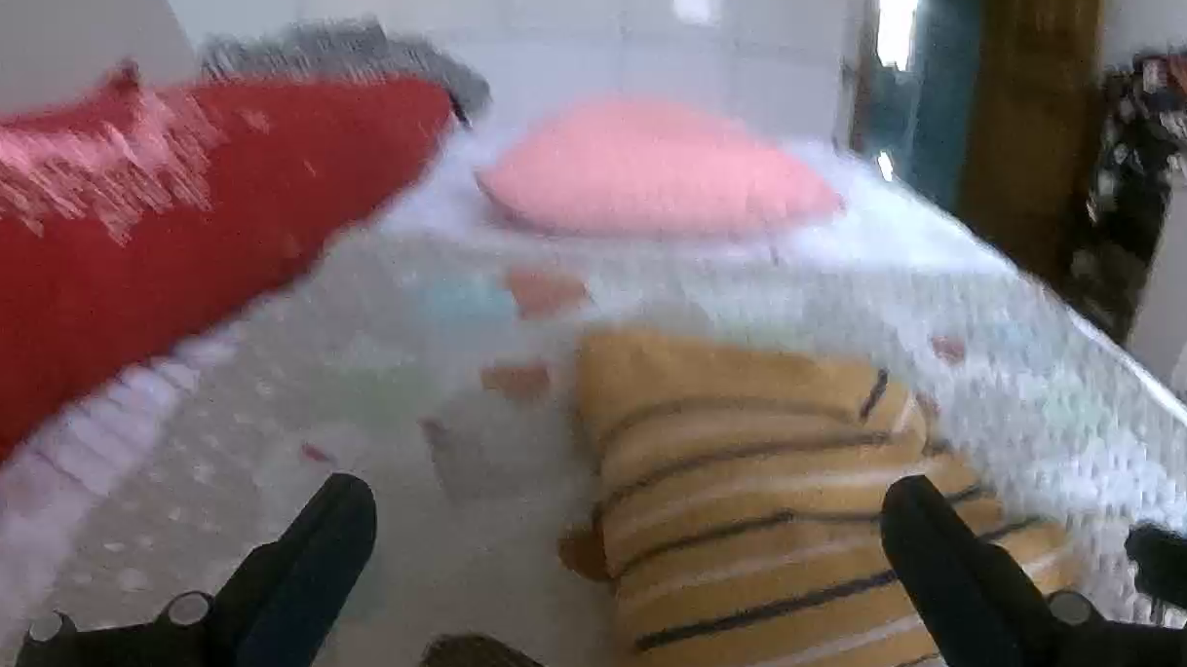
Taking its longest dimension, the pink pillow at column 612, row 166 measures about thirty-six centimetres.
Between the pink pillow at column 612, row 166 and the long red pillow at column 233, row 179, the more distant from the lens is the pink pillow.
